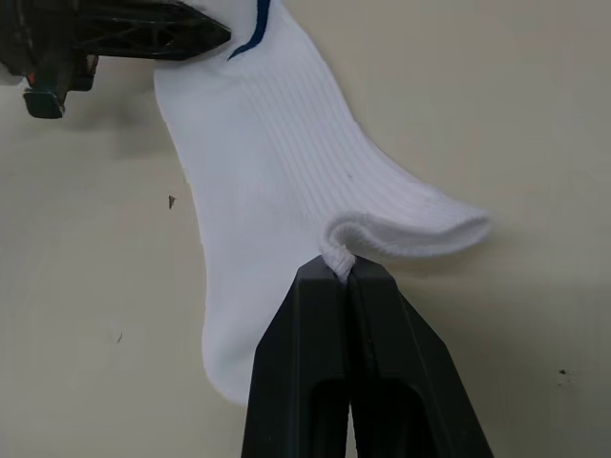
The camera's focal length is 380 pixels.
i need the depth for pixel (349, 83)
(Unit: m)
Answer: Estimated at 0.154 m.
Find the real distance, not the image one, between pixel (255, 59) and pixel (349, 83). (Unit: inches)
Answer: 2.0 in or so.
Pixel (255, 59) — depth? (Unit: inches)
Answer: About 7.0 in from the camera.
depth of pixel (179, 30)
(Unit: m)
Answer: Depth: 0.184 m.
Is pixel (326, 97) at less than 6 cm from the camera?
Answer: No.
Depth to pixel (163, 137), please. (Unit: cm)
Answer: Somewhere near 18.2 cm.
